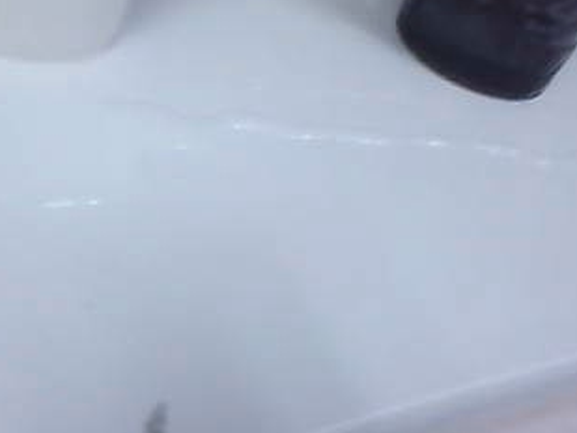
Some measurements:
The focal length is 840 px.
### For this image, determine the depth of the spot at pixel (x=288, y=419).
Approx. 210 millimeters.

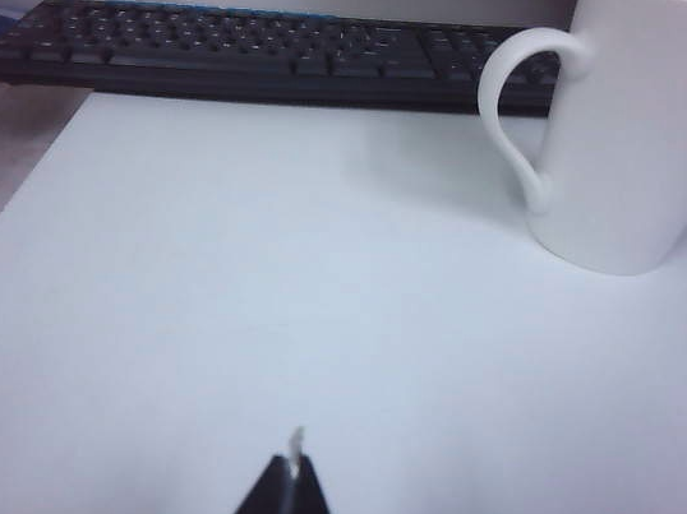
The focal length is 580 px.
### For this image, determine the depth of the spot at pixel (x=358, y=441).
Approx. 193 millimeters.

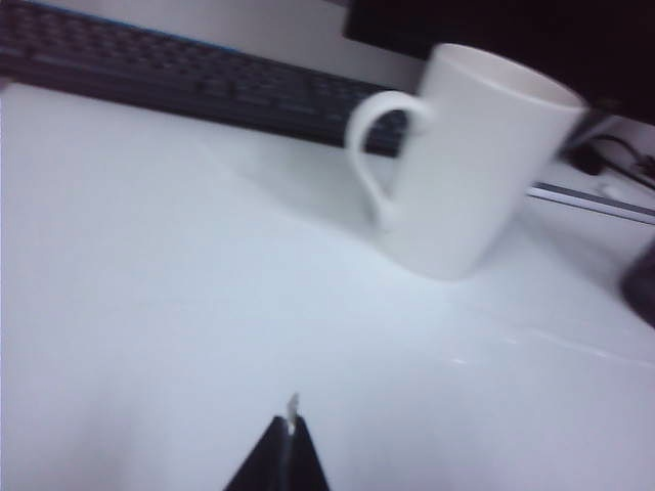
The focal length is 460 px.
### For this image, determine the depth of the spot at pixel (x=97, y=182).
Approx. 273 millimeters.

